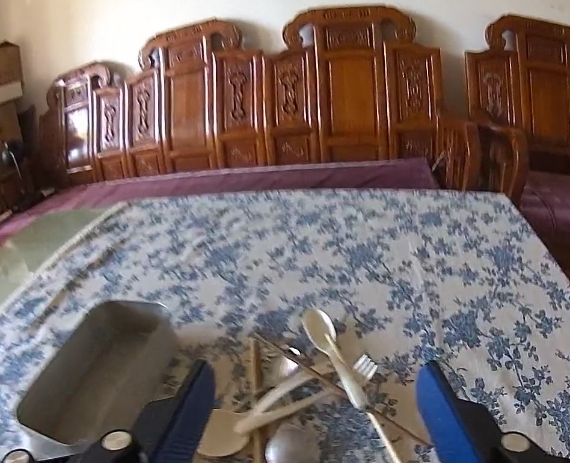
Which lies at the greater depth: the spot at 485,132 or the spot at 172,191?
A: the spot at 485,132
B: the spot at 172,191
B: the spot at 172,191
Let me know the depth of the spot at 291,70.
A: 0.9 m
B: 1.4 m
B: 1.4 m
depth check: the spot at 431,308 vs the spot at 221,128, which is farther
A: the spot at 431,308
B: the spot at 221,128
B: the spot at 221,128
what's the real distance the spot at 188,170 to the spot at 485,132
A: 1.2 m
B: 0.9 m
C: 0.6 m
A: 1.2 m
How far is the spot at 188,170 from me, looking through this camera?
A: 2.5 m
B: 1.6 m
B: 1.6 m
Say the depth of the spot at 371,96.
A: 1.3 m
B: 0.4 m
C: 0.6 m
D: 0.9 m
A: 1.3 m
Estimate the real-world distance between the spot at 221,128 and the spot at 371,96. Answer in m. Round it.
0.6 m.
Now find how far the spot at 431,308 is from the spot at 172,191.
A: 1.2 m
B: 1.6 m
A: 1.2 m
